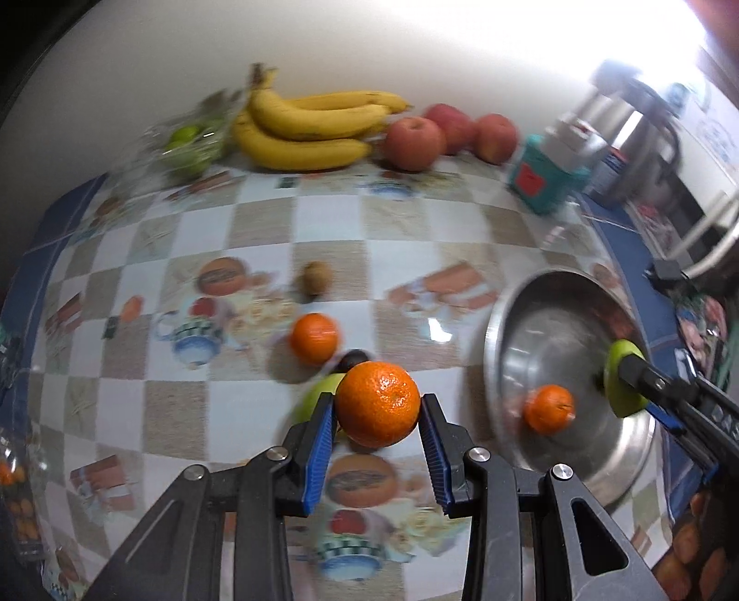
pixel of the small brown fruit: (x=315, y=278)
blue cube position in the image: not in the image
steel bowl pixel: (x=508, y=333)
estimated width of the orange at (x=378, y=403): 3.5 cm
